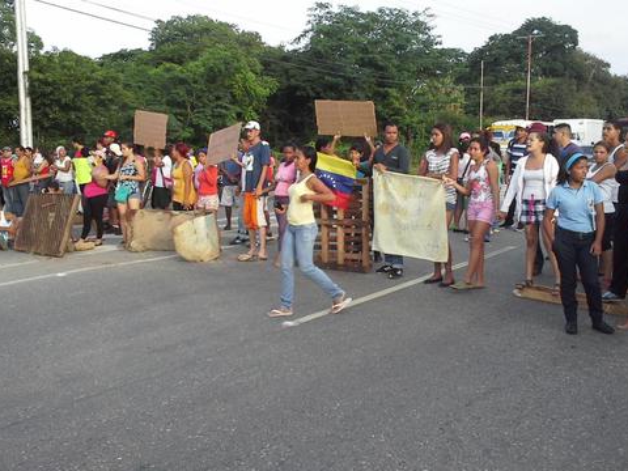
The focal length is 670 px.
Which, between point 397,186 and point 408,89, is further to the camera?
point 408,89

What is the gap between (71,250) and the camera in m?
10.3

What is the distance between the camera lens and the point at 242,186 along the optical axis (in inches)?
386

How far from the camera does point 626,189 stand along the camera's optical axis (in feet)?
21.1

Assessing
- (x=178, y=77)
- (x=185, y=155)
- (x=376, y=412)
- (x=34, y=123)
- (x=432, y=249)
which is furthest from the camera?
(x=178, y=77)

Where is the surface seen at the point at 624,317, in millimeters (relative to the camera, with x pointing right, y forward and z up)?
(2944, 6260, -774)

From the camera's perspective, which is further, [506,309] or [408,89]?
[408,89]

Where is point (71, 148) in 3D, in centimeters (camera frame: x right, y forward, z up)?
(-788, 2180, 283)

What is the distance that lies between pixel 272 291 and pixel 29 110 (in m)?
13.2

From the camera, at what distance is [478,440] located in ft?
12.0

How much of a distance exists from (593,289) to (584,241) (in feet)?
1.40

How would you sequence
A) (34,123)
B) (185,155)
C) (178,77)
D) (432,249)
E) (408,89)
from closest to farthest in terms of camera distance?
(432,249), (185,155), (34,123), (178,77), (408,89)

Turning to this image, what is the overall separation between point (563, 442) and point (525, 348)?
5.66 feet

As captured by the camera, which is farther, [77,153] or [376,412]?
[77,153]

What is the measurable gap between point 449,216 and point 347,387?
159 inches

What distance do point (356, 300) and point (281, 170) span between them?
270cm

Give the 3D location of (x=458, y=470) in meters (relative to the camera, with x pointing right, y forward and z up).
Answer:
(0.73, 3.34, -1.18)

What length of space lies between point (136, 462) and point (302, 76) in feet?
121

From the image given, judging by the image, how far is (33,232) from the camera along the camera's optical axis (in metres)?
10.4

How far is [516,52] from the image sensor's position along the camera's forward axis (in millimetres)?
77672

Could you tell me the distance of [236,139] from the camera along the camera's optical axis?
943 cm

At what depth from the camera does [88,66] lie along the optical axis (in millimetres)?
23630

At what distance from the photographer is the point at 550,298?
6856mm
